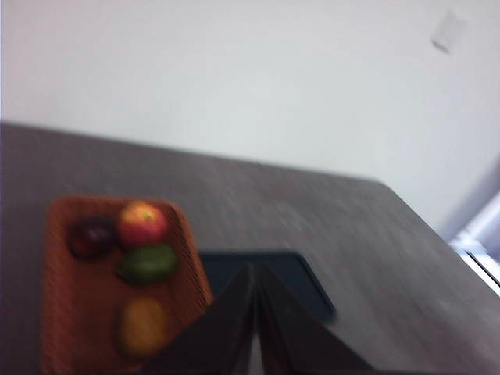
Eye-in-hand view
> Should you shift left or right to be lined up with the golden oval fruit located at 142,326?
left
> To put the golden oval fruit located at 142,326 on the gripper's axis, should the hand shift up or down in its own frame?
down
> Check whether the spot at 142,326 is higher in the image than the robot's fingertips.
no
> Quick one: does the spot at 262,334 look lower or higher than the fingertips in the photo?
lower
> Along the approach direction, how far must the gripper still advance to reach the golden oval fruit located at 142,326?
about 22.4 cm
